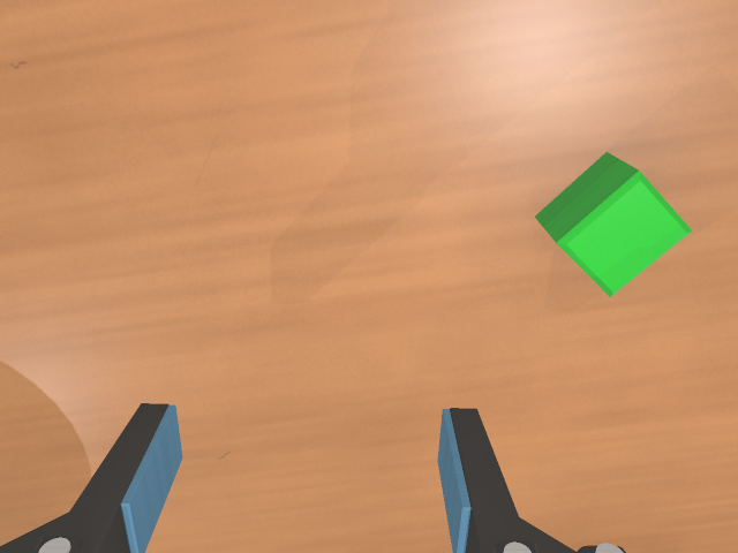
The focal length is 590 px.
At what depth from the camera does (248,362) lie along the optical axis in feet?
0.533

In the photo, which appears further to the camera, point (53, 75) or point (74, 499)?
point (74, 499)

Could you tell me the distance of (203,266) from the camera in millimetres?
151

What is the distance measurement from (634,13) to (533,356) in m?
0.087

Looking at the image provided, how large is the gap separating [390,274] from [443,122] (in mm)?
40

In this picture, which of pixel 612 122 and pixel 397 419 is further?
pixel 397 419

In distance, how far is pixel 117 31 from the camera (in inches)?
5.03

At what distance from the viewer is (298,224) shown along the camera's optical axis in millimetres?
146

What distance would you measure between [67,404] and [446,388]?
10.9cm

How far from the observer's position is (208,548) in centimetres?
19.2

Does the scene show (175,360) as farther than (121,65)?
Yes

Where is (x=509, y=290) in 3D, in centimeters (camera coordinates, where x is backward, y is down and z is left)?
(-15.4, 0.4, -3.7)

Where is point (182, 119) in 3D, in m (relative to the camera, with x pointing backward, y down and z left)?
(-0.136, -0.036, 0.043)

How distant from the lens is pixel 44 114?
0.135 m

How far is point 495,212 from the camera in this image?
0.476 ft

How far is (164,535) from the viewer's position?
189 mm
